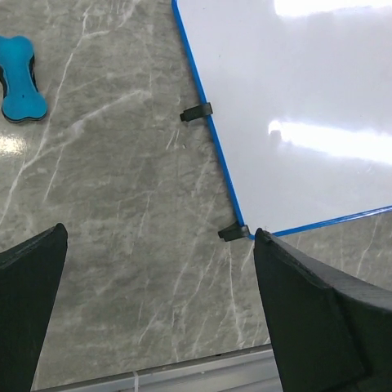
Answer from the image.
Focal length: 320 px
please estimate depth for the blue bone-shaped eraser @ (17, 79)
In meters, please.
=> 0.271 meters.
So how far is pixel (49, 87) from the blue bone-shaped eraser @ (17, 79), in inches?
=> 1.4 inches.
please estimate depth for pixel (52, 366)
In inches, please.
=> 12.0 inches.
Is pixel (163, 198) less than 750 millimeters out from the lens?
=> Yep.
